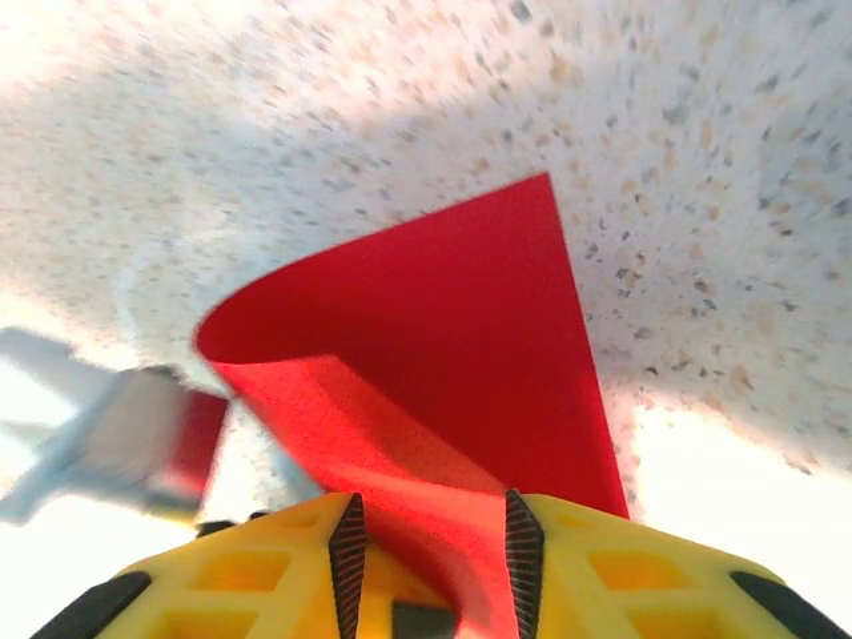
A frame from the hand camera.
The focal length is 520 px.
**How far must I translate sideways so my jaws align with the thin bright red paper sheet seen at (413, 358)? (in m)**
0.006 meters to the left

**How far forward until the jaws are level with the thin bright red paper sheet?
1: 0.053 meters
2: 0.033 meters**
1

